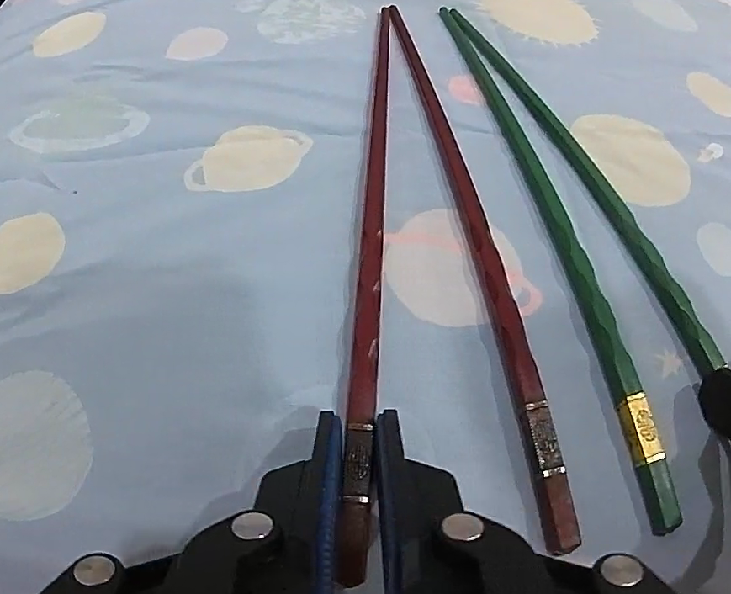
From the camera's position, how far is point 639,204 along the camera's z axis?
0.557ft

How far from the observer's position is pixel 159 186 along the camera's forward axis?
0.170m

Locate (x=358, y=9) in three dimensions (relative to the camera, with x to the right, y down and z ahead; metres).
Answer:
(-0.003, -0.142, 0.229)

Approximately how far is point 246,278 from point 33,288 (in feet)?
0.250

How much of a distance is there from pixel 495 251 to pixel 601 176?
0.058 metres

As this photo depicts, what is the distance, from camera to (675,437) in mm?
127

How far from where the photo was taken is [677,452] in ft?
0.410

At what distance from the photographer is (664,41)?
231mm

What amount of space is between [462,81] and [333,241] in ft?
0.320

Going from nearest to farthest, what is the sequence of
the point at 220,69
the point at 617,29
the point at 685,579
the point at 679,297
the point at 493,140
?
the point at 685,579, the point at 679,297, the point at 493,140, the point at 220,69, the point at 617,29

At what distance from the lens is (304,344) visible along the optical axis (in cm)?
14.2

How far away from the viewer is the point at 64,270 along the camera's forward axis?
0.498 feet

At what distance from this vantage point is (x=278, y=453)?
12.6 centimetres

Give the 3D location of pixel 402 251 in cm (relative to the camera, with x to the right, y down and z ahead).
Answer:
(1.1, -1.4, 15.7)

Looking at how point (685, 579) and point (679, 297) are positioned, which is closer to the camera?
point (685, 579)

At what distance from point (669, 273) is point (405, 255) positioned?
0.090 meters

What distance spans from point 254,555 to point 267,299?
0.086 metres

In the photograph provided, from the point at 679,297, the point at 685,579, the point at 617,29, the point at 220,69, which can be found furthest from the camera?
the point at 617,29

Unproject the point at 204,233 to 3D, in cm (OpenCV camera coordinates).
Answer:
(-5.1, -2.0, 16.0)

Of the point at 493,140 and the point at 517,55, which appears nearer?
the point at 493,140

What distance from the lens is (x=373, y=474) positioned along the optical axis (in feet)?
0.401

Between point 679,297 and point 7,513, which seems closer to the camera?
point 7,513

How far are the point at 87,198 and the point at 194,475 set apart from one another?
110 mm
